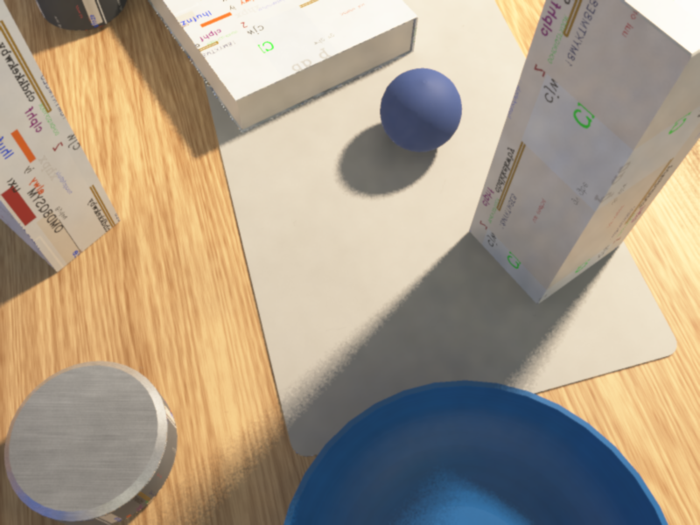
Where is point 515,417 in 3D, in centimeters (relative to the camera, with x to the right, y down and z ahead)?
(9.0, 8.5, 37.4)

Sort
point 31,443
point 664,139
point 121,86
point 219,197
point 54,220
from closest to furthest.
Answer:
1. point 664,139
2. point 31,443
3. point 54,220
4. point 219,197
5. point 121,86

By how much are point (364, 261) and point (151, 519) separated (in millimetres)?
199

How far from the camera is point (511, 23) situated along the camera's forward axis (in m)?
0.558

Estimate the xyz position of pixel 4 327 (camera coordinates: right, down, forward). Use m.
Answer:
(-0.215, 0.041, 0.427)

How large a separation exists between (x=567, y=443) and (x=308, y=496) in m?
0.141

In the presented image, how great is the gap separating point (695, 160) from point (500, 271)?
0.580 ft

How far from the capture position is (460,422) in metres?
0.380

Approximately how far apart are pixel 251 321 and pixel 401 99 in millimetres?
175

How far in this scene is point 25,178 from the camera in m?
0.374

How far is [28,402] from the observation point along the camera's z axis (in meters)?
0.370

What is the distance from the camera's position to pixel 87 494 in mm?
348

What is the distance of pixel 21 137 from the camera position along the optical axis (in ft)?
1.164

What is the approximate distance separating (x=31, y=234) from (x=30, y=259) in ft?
0.172

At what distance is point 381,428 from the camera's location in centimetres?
36.9

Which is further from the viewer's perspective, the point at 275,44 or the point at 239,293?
the point at 275,44

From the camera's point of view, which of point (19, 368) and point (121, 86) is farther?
point (121, 86)

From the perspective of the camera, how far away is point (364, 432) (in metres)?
0.364

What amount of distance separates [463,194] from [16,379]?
310 mm

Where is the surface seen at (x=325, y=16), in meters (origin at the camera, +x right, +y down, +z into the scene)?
(-0.018, -0.182, 0.507)

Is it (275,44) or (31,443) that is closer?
(31,443)

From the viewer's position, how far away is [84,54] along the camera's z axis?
53.5cm

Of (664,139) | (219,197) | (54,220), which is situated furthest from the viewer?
(219,197)
